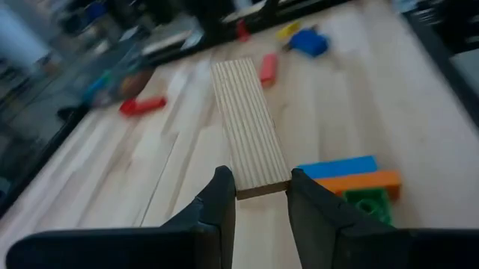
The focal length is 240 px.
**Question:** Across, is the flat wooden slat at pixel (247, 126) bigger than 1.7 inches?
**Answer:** Nope

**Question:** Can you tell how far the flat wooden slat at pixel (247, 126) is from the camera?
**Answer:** 0.112 metres, roughly.

